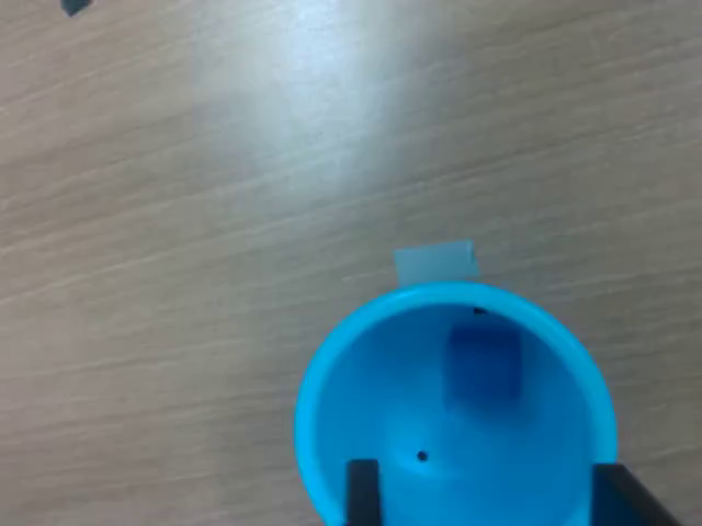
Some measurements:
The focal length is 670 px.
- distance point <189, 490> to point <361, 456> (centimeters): 9.6
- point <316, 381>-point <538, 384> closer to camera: point <316, 381>
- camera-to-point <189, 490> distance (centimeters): 30.9
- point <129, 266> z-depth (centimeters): 30.4
